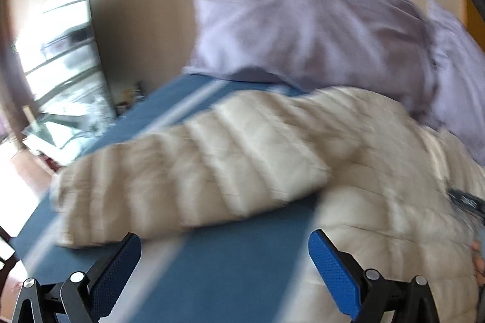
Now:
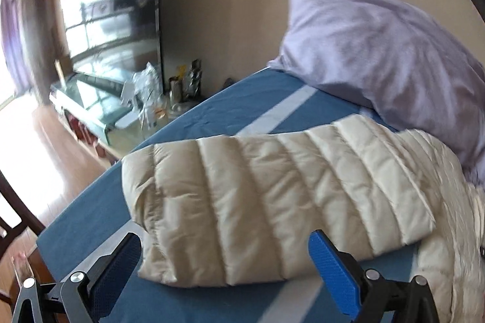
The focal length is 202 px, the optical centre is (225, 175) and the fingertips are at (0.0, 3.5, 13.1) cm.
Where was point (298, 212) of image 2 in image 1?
[155, 187]
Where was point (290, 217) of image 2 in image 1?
[146, 191]
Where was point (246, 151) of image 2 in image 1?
[124, 151]
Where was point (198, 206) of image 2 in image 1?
[86, 194]
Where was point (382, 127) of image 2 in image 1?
[273, 94]
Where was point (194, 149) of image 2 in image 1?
[91, 159]
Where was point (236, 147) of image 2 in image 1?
[118, 150]
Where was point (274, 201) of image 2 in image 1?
[137, 182]
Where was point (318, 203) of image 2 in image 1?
[171, 178]
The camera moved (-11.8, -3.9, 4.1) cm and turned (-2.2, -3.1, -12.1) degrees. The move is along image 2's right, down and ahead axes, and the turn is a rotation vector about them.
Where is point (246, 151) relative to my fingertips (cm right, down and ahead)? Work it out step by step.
Match in image 1: (124, 151)
Lens distortion: too large to triangulate
Estimated depth ≈ 19.1 cm
Right of the camera = (x − centre x) × depth / focal length = (246 − 225) × 19.1 / 202 = 2.0 cm
Down from the camera = (y − centre y) × depth / focal length = (151 − 175) × 19.1 / 202 = -2.3 cm
Offset = (right, down, depth) − fingertips = (2.0, -2.3, 19.1) − (0.0, 3.5, 13.1) = (2.0, -5.8, 6.0) cm
Would closing now pinch that exact spot? no
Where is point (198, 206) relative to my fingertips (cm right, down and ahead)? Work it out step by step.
Match in image 1: (86, 194)
Lens distortion: too large to triangulate
Estimated depth ≈ 14.0 cm
Right of the camera = (x − centre x) × depth / focal length = (198 − 225) × 14.0 / 202 = -1.9 cm
Down from the camera = (y − centre y) × depth / focal length = (206 − 175) × 14.0 / 202 = 2.1 cm
Offset = (right, down, depth) − fingertips = (-1.9, 2.1, 14.0) − (0.0, 3.5, 13.1) = (-1.9, -1.4, 0.9) cm
Would closing now pinch that exact spot? maybe
